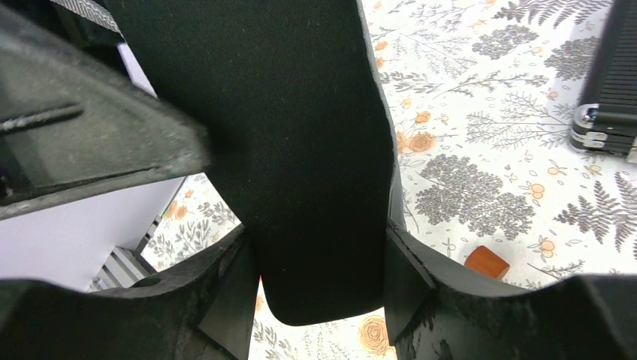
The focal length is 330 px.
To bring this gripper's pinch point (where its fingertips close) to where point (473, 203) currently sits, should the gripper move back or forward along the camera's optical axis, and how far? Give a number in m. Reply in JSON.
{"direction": "forward", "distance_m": 0.206}

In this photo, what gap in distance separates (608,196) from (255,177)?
34.6 centimetres

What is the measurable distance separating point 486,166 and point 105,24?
1.193ft

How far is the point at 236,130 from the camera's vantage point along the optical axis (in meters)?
0.102

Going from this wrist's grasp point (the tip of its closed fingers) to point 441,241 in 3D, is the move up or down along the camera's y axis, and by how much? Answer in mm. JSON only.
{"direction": "down", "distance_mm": 45}

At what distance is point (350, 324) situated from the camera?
365 millimetres

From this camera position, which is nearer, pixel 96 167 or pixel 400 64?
pixel 96 167

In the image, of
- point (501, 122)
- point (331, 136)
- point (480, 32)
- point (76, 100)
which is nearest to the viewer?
point (76, 100)

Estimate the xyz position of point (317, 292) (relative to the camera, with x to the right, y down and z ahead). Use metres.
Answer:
(-0.002, 0.047, 0.139)

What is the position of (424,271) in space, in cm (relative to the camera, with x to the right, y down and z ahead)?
(2.7, 2.3, 8.4)

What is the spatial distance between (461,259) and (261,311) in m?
0.259

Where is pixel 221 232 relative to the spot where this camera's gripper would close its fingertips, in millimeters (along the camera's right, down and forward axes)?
(-162, 62, 377)

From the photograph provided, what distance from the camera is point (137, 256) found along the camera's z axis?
2.096 ft

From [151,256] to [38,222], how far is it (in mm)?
192

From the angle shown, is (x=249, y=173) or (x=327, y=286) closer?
(x=249, y=173)

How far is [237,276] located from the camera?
102 mm

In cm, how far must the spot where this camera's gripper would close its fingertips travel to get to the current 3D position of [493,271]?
22.2

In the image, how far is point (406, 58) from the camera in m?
0.493

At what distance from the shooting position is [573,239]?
298mm

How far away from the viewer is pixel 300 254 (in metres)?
0.128

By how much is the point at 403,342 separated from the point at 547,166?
321mm

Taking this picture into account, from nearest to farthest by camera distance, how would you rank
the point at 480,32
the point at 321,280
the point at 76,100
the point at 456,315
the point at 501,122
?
the point at 456,315
the point at 76,100
the point at 321,280
the point at 501,122
the point at 480,32

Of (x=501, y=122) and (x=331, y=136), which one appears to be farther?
(x=501, y=122)

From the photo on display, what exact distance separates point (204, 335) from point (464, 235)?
12.83 inches

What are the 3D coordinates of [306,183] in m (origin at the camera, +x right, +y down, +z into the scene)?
(-0.005, 0.000, 0.112)

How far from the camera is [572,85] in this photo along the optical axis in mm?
358

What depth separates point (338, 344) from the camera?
36.1cm
